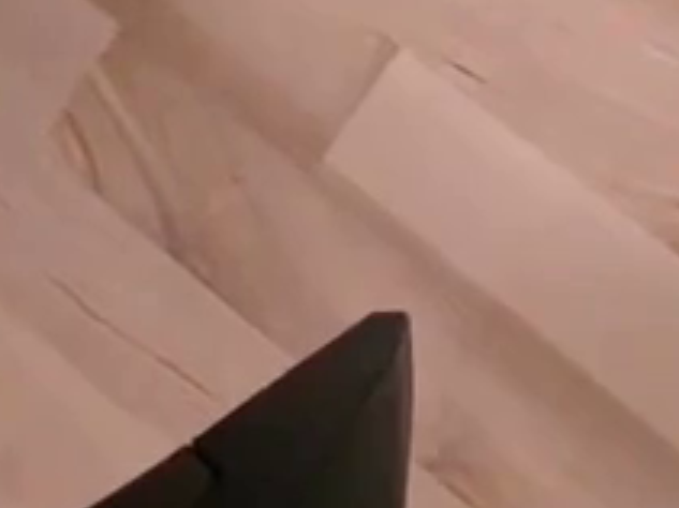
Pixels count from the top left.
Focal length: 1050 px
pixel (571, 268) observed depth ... 28.8 centimeters
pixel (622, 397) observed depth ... 28.3 centimeters
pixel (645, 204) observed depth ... 28.1 centimeters
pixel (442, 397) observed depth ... 30.2 centimeters
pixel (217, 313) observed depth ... 32.7 centimeters
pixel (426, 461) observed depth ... 30.3 centimeters
